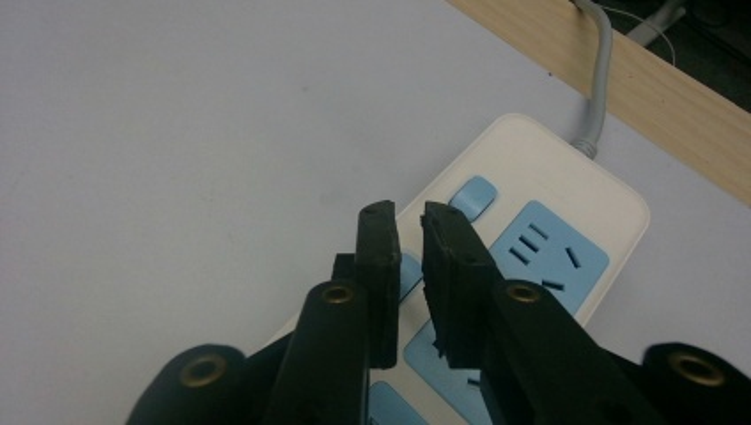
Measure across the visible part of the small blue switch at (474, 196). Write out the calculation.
Physical size ≈ 1.2 cm
Edges: (462, 187), (488, 208)
Size in the image = √((488 − 462)² + (208 − 187)²) = 33 px
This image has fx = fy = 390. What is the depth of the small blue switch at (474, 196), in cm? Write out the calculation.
Depth = focal length × physical size ÷ size in the image = 390 × 1.2 ÷ 33 = 14.2 cm
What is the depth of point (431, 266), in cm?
9.0
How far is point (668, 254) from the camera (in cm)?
16.8
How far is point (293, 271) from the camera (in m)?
0.15
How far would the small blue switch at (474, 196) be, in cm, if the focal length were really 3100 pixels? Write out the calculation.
Depth = focal length × physical size ÷ size in the image = 3100 × 1.2 ÷ 33 = 112.7 cm
